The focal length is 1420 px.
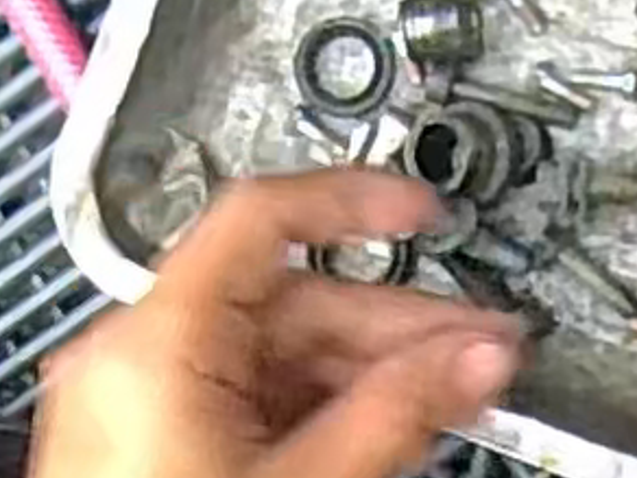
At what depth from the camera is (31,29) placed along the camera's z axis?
47.7 cm

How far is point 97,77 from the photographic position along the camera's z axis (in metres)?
0.44

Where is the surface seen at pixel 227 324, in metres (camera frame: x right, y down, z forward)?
(-0.018, 0.017, 0.294)

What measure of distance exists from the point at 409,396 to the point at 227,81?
0.603 ft

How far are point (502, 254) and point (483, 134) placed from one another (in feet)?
0.12

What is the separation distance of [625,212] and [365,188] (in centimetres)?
13.9

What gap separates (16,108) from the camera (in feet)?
1.64

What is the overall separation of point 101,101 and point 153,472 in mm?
181

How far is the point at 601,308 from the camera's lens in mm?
432

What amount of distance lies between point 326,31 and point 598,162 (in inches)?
3.83

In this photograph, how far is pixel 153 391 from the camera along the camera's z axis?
0.28 m

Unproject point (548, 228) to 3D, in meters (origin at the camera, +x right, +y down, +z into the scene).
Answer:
(0.071, -0.003, 0.433)

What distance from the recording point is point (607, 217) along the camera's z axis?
0.44 meters

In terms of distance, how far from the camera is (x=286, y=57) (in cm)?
46.5

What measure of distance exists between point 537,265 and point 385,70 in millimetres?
80

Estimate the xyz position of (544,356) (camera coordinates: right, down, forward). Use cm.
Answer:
(7.0, 3.6, 43.3)

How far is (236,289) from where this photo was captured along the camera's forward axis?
0.30 meters

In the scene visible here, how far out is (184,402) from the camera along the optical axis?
0.28m
